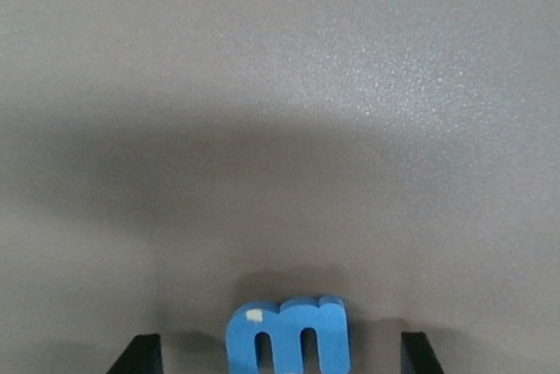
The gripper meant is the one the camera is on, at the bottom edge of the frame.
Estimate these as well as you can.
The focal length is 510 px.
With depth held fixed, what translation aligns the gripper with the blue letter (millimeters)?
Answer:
2 mm right, then 18 mm up
